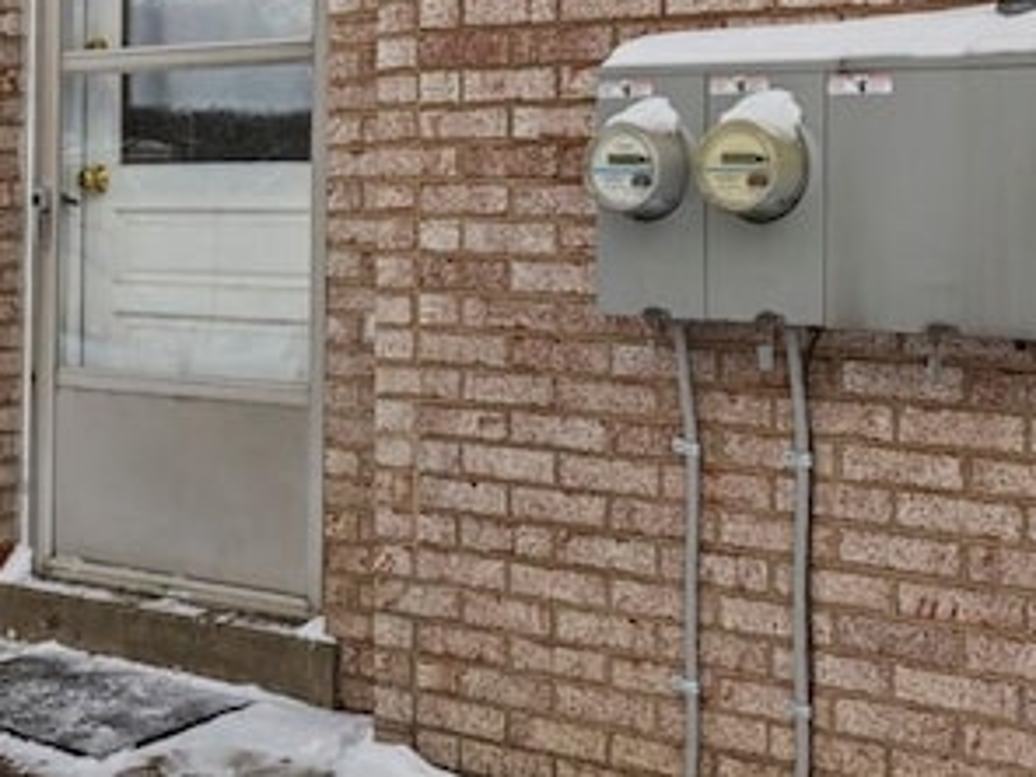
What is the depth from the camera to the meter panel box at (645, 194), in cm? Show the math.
Edge pixels: (645, 74), (650, 314)
True size across the view: about 37.4 cm
Size in the image = sqrt((650 - 645)^2 + (314 - 74)^2) = 240 px
Focal length: about 1850 px
Distance from the camera = focal length * true size / size in the image = 1850 * 37.4 / 240 = 288.3 cm
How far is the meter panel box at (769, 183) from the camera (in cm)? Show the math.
Edge pixels: (759, 75), (762, 320)
True size across the view: about 36.4 cm
Size in the image = sqrt((762 - 759)^2 + (320 - 75)^2) = 245 px
Distance from the camera = focal length * true size / size in the image = 1850 * 36.4 / 245 = 274.9 cm
